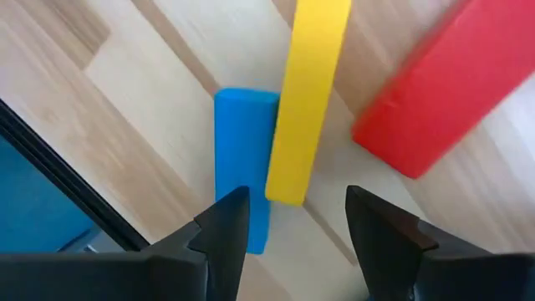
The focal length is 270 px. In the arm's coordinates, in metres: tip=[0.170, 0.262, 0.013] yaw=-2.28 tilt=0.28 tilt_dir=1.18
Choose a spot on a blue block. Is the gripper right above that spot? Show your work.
Blue block: at (242, 159)
Going straight down, the gripper lands at: (303, 180)
Error right in the picture ~ -0.023 m
Error up in the picture ~ 0.013 m
Picture right, in the arm's axes = (cos(yaw), sin(yaw)) = (cos(-2.28), sin(-2.28)) = (-0.651, -0.759)
Picture up, in the arm's axes = (-sin(yaw), cos(yaw)) = (0.759, -0.651)
Move = error right * picture right + error up * picture up = -0.023 * (-0.651, -0.759) + 0.013 * (0.759, -0.651) = (0.025, 0.009) m
Target = tip + move = (0.170, 0.262) + (0.025, 0.009) = (0.195, 0.271) m
Distance to move = sqrt(0.025**2 + 0.009**2) = 0.027 m
Lined up (within 0.02 m)? 0.027 >= 0.02, so no
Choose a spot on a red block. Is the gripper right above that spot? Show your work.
Red block: at (439, 99)
Going straight down, the gripper lands at: (303, 180)
Error right in the picture ~ 0.044 m
Error up in the picture ~ 0.041 m
Picture right, in the arm's axes = (cos(yaw), sin(yaw)) = (cos(-2.28), sin(-2.28)) = (-0.651, -0.759)
Picture up, in the arm's axes = (-sin(yaw), cos(yaw)) = (0.759, -0.651)
Move = error right * picture right + error up * picture up = 0.044 * (-0.651, -0.759) + 0.041 * (0.759, -0.651) = (0.002, -0.060) m
Target = tip + move = (0.170, 0.262) + (0.002, -0.060) = (0.172, 0.202) m
Distance to move = sqrt(0.002**2 + (-0.060)**2) = 0.060 m
Lined up (within 0.02 m)? 0.060 >= 0.02, so no
